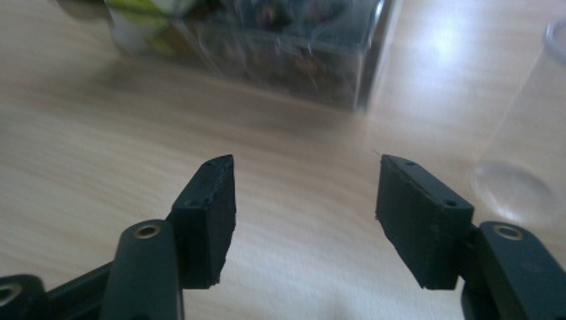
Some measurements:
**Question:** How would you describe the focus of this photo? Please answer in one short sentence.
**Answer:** The gripper fingers are fairly sharp, while the background is blurred.

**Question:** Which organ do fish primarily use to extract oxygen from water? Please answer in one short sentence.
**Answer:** Fish primarily use their gills to extract oxygen from water.

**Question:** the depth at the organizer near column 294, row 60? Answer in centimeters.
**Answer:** Around 19.9 centimetres

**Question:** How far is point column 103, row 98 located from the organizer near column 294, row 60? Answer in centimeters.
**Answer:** Around 17.9 centimetres

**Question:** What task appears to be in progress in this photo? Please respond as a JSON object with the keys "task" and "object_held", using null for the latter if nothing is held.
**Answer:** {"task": "unclear; an open gripper is positioned over a tabletop", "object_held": null}

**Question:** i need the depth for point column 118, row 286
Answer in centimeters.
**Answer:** Around 5.1 centimetres

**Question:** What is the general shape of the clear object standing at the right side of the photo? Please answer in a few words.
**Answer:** Roughly cylindrical, like a cup

